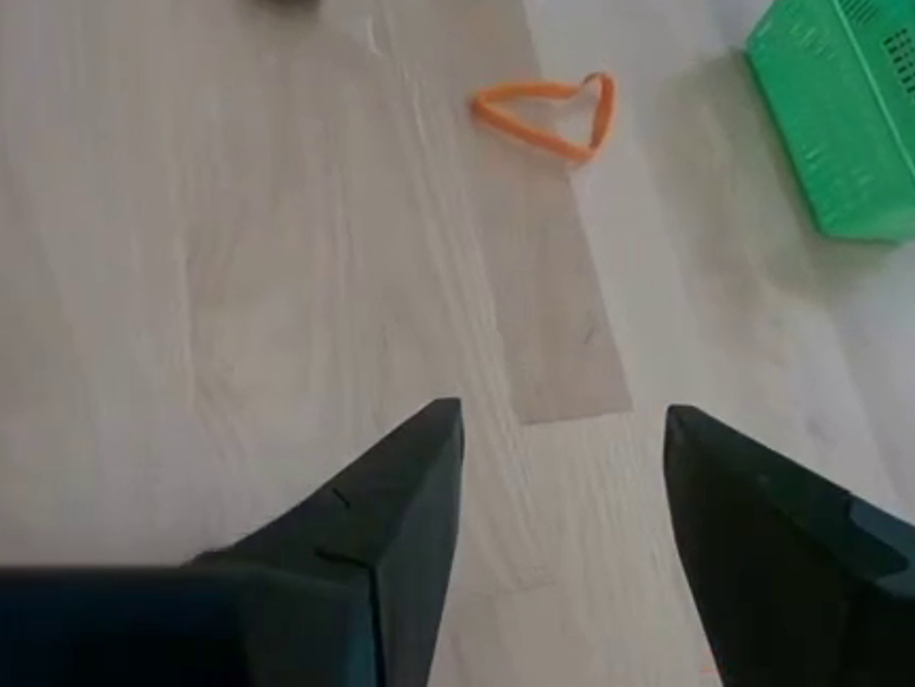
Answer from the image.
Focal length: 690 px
1. What's the fingertip-to-target distance if the target is the green basket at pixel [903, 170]?
26.9 centimeters
